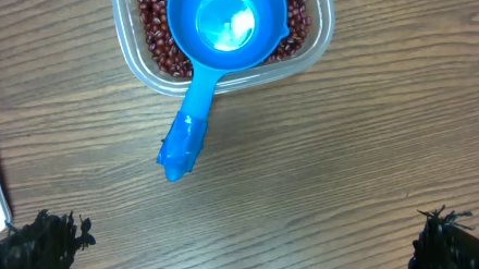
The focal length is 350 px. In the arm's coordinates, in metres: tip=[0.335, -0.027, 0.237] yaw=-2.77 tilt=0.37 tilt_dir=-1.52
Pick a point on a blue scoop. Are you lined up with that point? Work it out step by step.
Blue scoop: pixel (226, 0)
Going straight down, the gripper lands at: (220, 123)
Error right in the image ~ 0.005 m
Error up in the image ~ 0.107 m
Image right, in the arm's axes = (cos(yaw), sin(yaw)) = (cos(-2.77), sin(-2.77)) = (-0.932, -0.363)
Image up, in the arm's axes = (-sin(yaw), cos(yaw)) = (0.363, -0.932)
Move = error right * image right + error up * image up = 0.005 * (-0.932, -0.363) + 0.107 * (0.363, -0.932) = (0.034, -0.102) m
Goal = tip + move = (0.335, -0.027) + (0.034, -0.102) = (0.369, -0.129) m
Length of the move = sqrt(0.034**2 + (-0.102)**2) = 0.108 m
Lined up (within 0.02 m)? 0.108 >= 0.02, so no
